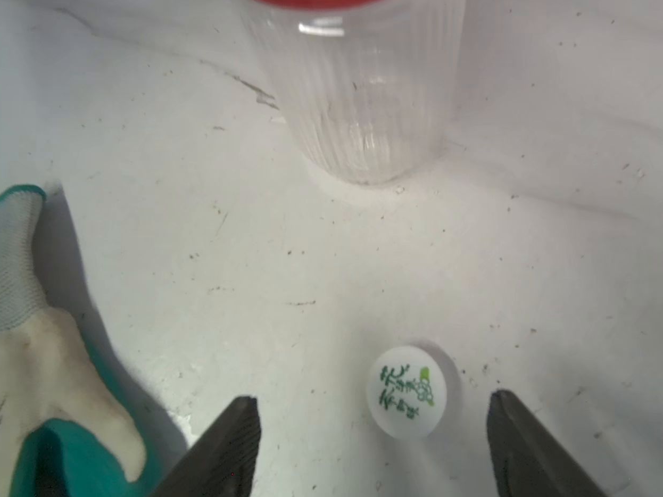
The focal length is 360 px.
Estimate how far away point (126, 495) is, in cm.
12.3
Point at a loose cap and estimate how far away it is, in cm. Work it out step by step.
Pixel: (406, 392)
Edges: (366, 399), (446, 385)
Size in the image = √((446 − 366)² + (399 − 385)²) = 81 px
Physical size ≈ 3.0 cm
Depth = focal length × physical size ÷ size in the image = 360 × 3.0 ÷ 81 = 13.3 cm
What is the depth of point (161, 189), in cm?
18.6
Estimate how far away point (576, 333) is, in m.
0.145
